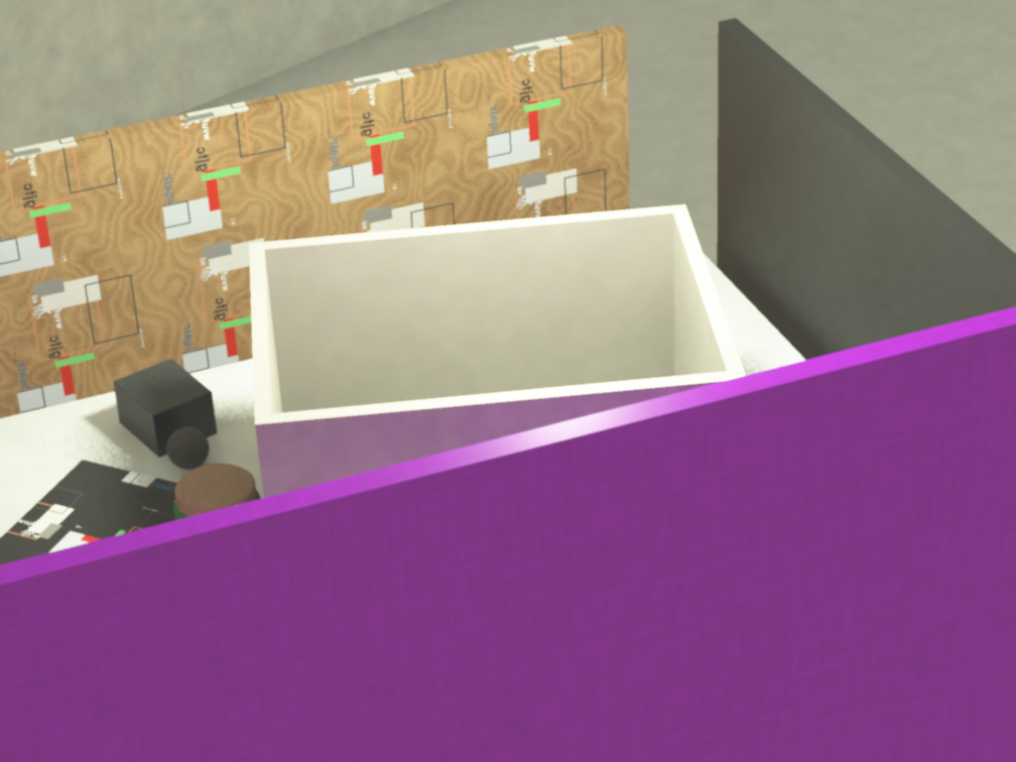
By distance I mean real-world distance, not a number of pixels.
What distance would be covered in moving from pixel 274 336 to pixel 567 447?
0.700 metres

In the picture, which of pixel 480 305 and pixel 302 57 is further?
pixel 302 57

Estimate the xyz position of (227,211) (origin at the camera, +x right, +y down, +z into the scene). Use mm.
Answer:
(-302, -182, 2606)

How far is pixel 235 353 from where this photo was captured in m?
2.699

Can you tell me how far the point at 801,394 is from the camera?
5.388ft

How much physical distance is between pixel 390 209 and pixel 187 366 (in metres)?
0.285

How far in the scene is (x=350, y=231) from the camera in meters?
2.676

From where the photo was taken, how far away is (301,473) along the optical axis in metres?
1.975

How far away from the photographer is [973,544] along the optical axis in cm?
177.6

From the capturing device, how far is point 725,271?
8.535 feet

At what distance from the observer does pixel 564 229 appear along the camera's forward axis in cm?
220.8

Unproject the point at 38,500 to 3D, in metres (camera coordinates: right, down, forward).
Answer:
(-0.437, 0.111, 2.252)

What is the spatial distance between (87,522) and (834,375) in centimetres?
80.9

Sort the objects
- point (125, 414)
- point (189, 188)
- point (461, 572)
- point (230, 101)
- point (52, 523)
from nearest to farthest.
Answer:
point (461, 572) → point (52, 523) → point (125, 414) → point (189, 188) → point (230, 101)

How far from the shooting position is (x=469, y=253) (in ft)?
7.254

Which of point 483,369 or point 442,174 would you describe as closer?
point 483,369

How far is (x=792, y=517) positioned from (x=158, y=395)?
814 mm
